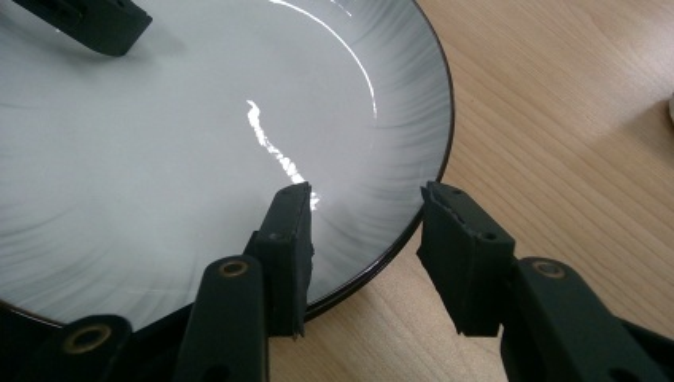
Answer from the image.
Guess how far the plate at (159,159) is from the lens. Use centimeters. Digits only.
12.9
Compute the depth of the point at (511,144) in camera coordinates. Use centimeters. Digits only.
18.0
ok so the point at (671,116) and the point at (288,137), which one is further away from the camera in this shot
point at (671,116)
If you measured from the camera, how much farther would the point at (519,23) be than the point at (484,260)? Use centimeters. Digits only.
15.2
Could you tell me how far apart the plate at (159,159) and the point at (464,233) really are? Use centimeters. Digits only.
11.1
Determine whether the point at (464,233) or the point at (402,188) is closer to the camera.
point at (464,233)
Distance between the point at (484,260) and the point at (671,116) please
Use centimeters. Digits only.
21.7
